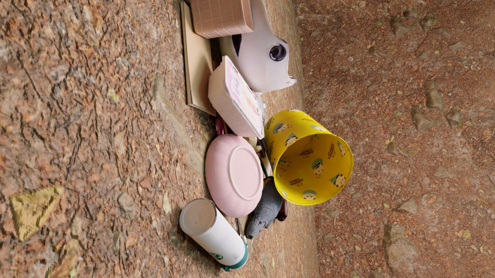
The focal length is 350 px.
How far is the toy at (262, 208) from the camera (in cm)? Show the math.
Opposite edges: (273, 178), (247, 238)
Actual size ≈ 20.1 cm
Size in pixels = √((273 − 247)² + (238 − 178)²) = 65 px
Depth = focal length × actual size ÷ size in pixels = 350 × 20.1 ÷ 65 = 108.2 cm
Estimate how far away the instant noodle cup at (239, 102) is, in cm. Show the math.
Opposite edges: (213, 70), (261, 138)
Actual size ≈ 18.7 cm
Size in pixels = √((261 − 213)² + (138 − 70)²) = 83 px
Depth = focal length × actual size ÷ size in pixels = 350 × 18.7 ÷ 83 = 78.9 cm
